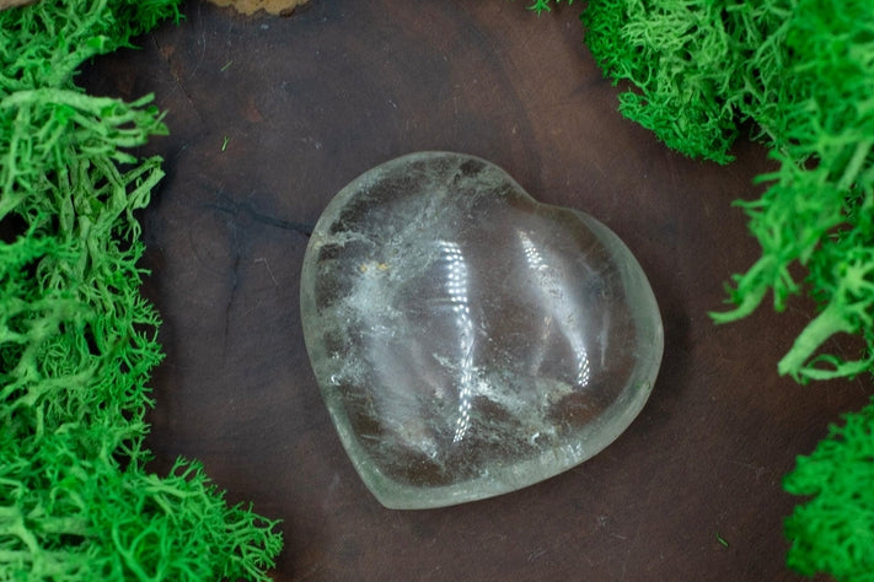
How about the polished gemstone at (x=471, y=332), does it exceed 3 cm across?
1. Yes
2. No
1
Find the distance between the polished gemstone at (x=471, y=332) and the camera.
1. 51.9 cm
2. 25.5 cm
2
